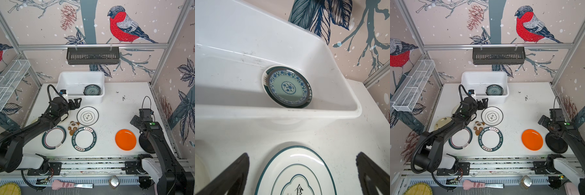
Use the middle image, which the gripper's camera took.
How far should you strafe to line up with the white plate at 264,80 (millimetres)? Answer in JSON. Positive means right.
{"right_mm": -113}

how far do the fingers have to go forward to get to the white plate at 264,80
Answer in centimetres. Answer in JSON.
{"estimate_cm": 26.1}

